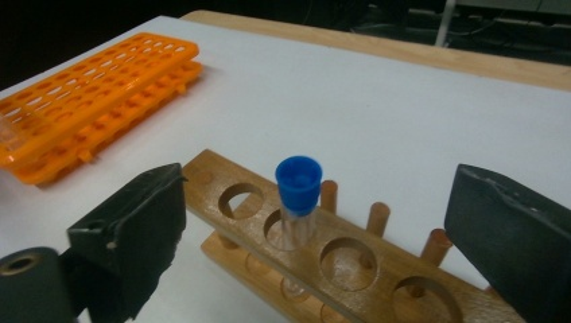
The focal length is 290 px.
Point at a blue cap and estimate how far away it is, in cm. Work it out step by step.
Position in the image: (298, 171)
Endpoints: (298, 156), (298, 216)
Apparent span = 216 − 156 = 60 px
Real span ≈ 2.2 cm
Distance = focal length × real span ÷ apparent span = 290 × 2.2 ÷ 60 = 10.6 cm
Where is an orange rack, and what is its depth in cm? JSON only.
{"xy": [68, 115], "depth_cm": 29.6}
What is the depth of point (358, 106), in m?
0.327
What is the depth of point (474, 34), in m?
1.689
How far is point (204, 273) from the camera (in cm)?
21.2
